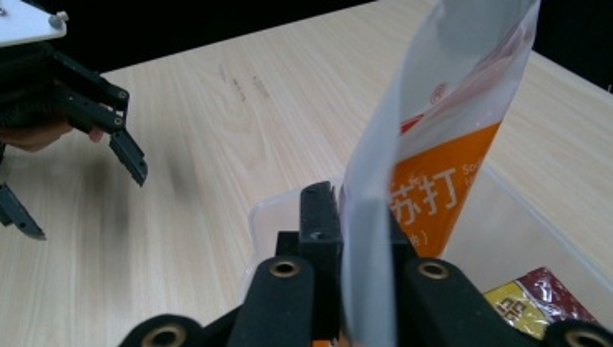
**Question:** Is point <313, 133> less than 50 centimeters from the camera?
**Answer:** Yes

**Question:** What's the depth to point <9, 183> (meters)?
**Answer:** 0.35 meters

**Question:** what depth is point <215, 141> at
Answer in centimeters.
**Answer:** 37 centimeters

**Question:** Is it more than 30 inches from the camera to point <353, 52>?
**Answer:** No

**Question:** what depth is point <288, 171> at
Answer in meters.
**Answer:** 0.33 meters

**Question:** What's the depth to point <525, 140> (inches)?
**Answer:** 13 inches

